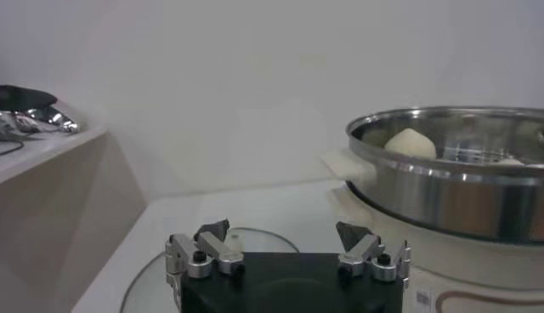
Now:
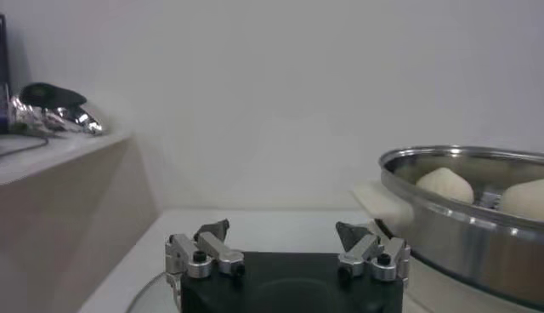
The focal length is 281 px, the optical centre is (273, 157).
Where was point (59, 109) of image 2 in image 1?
[30, 110]
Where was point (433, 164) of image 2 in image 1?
[399, 127]
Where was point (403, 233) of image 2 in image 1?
[369, 189]
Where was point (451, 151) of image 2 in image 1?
[412, 113]
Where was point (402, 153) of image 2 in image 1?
[368, 119]
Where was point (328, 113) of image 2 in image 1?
[301, 88]
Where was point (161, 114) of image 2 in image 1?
[135, 106]
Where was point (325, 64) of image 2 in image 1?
[293, 40]
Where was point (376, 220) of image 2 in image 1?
[347, 182]
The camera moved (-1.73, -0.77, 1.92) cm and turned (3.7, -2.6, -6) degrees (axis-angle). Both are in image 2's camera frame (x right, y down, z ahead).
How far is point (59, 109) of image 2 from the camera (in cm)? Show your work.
Same point in image 1: (30, 110)
Lens distortion: small
With the camera's turn undone = (30, 110) rotated by (-3.7, 2.6, 6) degrees = (59, 107)
Shift in y = 107 - 109 = -2 px, too small to triangulate
Depth by eye ≈ 57.4 cm
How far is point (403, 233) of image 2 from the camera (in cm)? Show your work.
Same point in image 1: (369, 189)
Lens distortion: small
With the camera's turn undone = (369, 189) rotated by (-3.7, 2.6, 6) degrees = (380, 219)
Shift in x = 380 - 403 = -23 px
Pixels from centre = 380 - 273 = 107 px
Depth = (focal length * move right - pixels from centre * move ahead) / shift = (281 * (-1.73) - 107 * 1.92) / (-23) = (-486.13 - 205.44) / (-23) = -691.57 / (-23) = 30.1 cm
